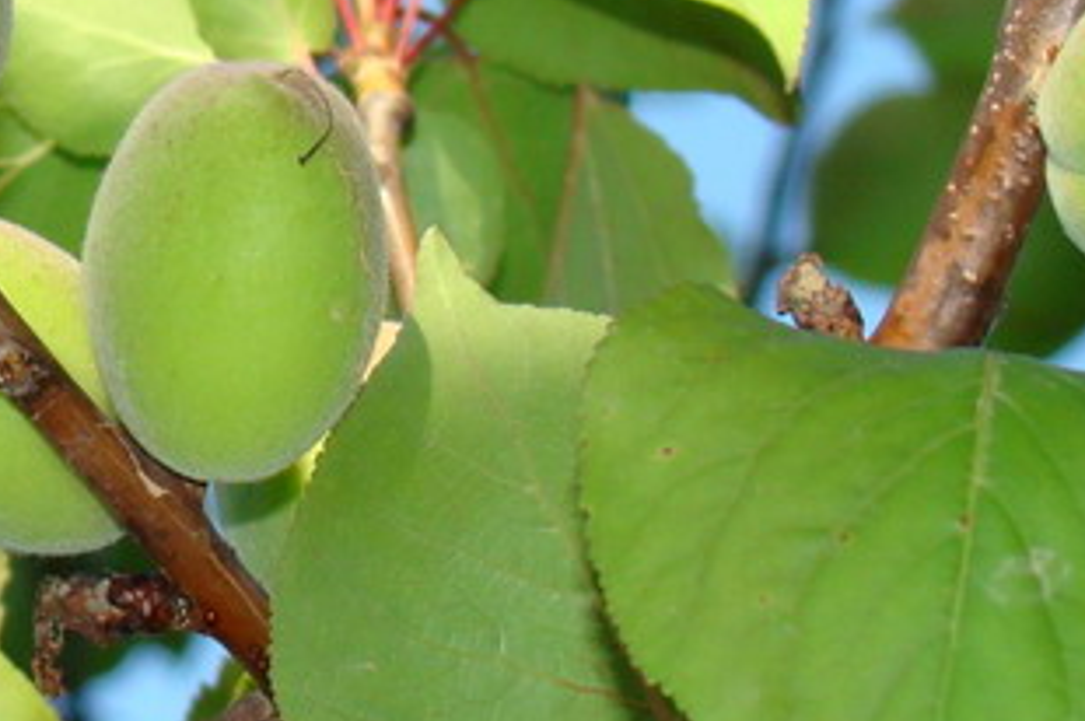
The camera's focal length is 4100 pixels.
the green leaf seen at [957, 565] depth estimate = 313 mm
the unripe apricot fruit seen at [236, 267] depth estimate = 348 mm
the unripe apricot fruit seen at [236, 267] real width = 26 mm
